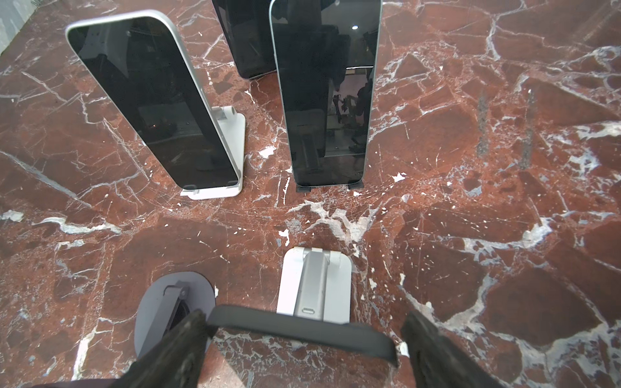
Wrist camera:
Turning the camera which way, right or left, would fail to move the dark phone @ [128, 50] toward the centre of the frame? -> right
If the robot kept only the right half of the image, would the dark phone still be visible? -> no
